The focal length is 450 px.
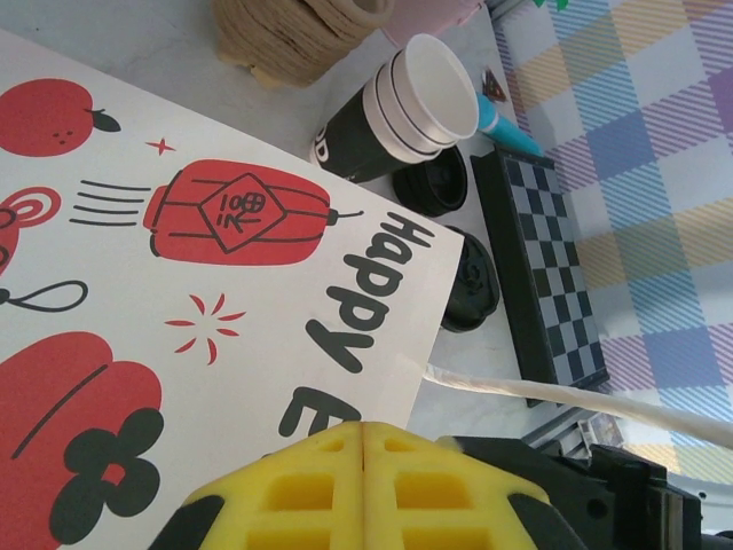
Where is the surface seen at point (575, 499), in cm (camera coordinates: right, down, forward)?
(6.7, 6.9, 13.7)

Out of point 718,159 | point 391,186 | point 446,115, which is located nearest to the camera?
point 446,115

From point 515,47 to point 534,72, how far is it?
2.70 inches

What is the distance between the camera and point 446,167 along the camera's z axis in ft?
1.73

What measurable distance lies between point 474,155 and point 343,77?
0.790 feet

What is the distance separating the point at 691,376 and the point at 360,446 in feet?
2.59

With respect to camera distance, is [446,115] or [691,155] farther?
[691,155]

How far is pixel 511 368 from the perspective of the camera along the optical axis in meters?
0.59

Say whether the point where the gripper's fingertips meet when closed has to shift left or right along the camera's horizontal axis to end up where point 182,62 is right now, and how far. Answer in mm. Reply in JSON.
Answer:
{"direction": "left", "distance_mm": 149}

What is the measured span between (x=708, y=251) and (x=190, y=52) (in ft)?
2.38

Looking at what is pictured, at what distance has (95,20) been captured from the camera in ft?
1.09

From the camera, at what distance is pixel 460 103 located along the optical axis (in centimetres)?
37.4

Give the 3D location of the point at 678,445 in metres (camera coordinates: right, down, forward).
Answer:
(0.493, 0.261, 0.689)

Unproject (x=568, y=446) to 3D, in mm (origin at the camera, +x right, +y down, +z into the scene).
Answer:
(299, 243, 639)

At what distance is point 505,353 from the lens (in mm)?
586

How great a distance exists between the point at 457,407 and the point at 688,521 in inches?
14.52

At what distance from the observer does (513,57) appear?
2.804 feet

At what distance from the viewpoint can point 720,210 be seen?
63.8cm

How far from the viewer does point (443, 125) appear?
35.3 cm

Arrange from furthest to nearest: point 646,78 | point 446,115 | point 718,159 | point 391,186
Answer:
point 646,78 > point 718,159 > point 391,186 > point 446,115

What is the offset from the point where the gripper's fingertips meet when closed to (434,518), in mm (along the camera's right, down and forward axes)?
(9, -4, -35)

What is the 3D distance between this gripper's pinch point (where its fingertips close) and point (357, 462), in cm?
2.1

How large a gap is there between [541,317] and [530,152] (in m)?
0.28

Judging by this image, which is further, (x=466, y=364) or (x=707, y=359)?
(x=707, y=359)

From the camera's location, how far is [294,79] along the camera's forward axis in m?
0.39

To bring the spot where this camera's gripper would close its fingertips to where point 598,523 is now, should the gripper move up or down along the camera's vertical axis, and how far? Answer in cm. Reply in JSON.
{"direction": "down", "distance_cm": 4.0}

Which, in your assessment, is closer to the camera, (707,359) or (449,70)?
(449,70)
